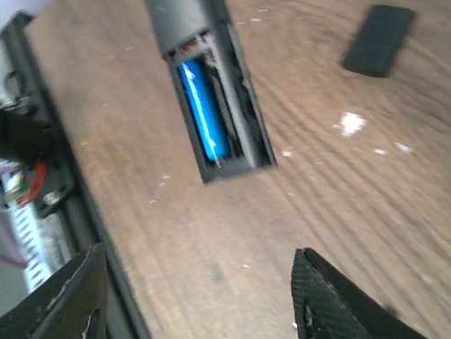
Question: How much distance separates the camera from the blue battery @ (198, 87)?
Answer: That's 6 inches.

